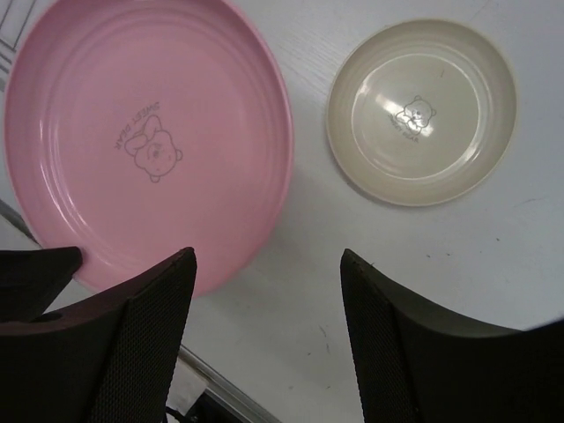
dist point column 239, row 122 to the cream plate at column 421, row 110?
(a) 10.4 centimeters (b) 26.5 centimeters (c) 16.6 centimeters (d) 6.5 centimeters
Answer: b
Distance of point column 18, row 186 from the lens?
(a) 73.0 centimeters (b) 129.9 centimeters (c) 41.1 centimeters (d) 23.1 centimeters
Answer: d
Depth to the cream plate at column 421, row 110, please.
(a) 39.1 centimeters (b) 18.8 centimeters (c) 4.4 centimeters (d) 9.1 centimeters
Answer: a
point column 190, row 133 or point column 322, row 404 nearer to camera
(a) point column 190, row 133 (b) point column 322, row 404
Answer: a
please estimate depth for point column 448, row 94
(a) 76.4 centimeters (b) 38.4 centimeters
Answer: b
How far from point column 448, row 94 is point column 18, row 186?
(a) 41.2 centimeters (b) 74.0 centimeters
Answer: a
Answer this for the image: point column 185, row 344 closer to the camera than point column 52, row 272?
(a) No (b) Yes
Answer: a
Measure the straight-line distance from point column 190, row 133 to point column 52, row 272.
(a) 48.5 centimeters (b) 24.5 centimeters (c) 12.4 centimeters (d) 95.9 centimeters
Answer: c
